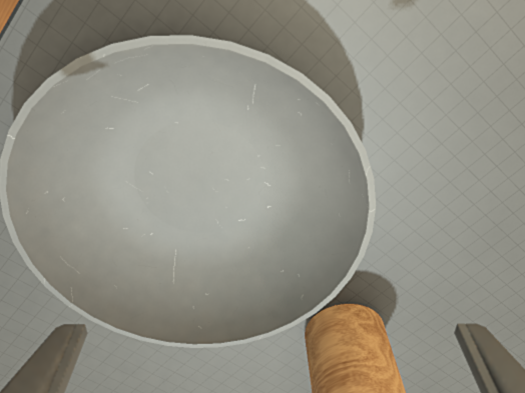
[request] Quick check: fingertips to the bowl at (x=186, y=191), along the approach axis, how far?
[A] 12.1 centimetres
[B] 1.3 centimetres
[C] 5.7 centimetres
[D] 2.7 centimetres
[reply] A
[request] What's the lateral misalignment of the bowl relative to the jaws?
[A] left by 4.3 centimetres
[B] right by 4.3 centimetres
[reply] A
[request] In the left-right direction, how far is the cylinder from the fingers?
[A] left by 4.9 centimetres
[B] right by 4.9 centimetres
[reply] B
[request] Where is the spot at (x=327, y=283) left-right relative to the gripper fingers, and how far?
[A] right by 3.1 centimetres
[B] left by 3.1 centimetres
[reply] A
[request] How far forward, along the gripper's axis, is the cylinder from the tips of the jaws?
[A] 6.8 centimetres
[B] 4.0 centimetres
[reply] A
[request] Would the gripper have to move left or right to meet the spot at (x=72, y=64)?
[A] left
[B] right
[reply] A
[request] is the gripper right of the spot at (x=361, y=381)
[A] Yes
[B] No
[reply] B
